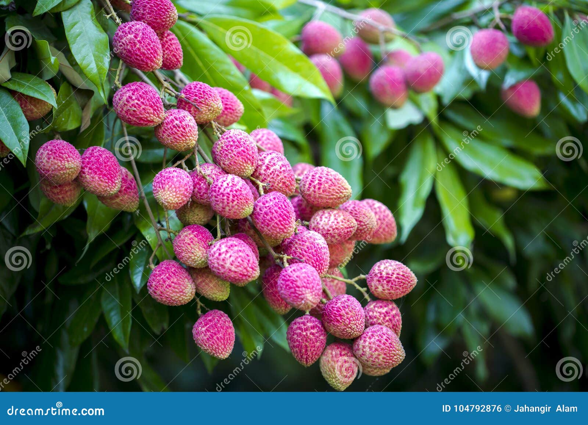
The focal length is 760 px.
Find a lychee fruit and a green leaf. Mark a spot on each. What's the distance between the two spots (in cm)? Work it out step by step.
Lychee fruit: at (390, 280), depth ≈ 48.5 cm
Green leaf: at (267, 55), depth ≈ 60.7 cm
Gap across the image ≈ 18.8 cm
Depth gap = 60.7 - 48.5 = 12.2 cm
Distance = sqrt(gap across the image^2 + depth gap^2) = sqrt(18.8^2 + 12.2^2) = 22.4 cm
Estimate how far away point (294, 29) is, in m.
0.763
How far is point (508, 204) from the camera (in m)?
0.845
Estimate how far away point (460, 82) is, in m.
0.730
